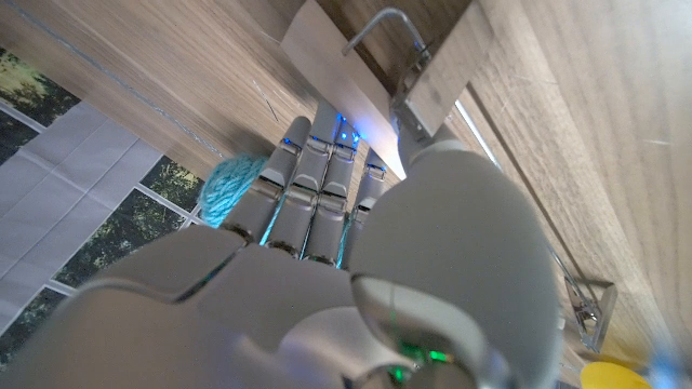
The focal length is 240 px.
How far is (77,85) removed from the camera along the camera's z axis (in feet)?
0.859

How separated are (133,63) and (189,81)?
54mm

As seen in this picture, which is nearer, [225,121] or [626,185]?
[626,185]

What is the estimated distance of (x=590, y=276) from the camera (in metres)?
0.152

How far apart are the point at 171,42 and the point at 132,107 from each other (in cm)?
15.1

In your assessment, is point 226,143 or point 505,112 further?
point 226,143

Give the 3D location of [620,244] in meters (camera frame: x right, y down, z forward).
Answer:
(0.137, 0.020, 0.122)

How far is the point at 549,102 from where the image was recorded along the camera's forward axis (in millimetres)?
86

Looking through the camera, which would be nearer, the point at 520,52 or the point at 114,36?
the point at 520,52

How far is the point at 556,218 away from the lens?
0.415 feet

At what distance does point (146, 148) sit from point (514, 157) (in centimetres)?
50.9

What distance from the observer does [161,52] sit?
155 mm

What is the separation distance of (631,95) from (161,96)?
280mm

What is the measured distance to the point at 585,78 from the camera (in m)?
0.077

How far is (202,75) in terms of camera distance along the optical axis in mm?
156

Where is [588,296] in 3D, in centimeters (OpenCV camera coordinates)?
(16.9, 6.1, 17.1)

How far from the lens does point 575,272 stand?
0.156 metres

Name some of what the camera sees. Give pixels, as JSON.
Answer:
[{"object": "yellow toy lemon", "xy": [616, 375]}, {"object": "wooden stick", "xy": [323, 59]}]
